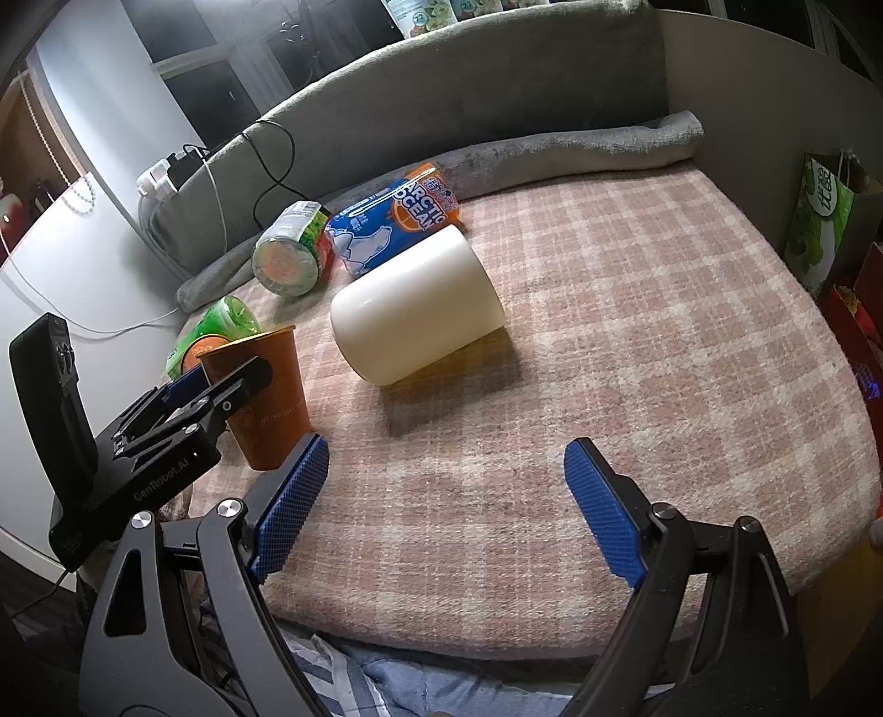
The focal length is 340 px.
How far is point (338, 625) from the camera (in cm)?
14.2
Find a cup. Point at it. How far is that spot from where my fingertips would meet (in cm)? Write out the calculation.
Where the fingertips would meet: pixel (445, 442), depth ≈ 12.9 cm
Cup: pixel (427, 302), depth ≈ 18.5 cm
Forward = object depth − fingertip depth = 18.5 − 12.9 = 5.6 cm
Right of the fingertips ≈ -0.9 cm
Down from the fingertips ≈ -6.2 cm
Total distance = √(forward² + right² + down²) = √(5.6² + (-0.9)² + (-6.2)²) = 8.4 cm
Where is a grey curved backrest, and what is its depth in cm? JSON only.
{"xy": [378, 113], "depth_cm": 31.8}
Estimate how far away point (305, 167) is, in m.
0.373
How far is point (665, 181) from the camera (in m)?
0.259
